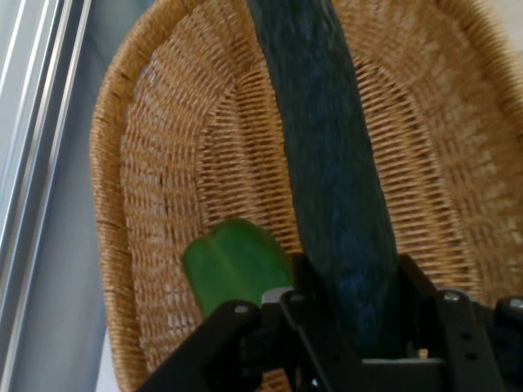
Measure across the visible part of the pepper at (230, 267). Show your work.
Real size ~ 6.1 cm
Edge pixels: (190, 284), (280, 247)
Apparent size = sqrt((280 - 190)**2 + (284 - 247)**2) = 97 px
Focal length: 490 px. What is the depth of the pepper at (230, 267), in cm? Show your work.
Distance = focal length * real size / apparent size = 490 * 6.1 / 97 = 30.8 cm
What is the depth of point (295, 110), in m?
0.159
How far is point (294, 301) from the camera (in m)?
0.132
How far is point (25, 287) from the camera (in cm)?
43.3
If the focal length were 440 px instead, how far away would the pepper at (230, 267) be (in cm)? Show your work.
Distance = focal length * real size / apparent size = 440 * 6.1 / 97 = 27.7 cm
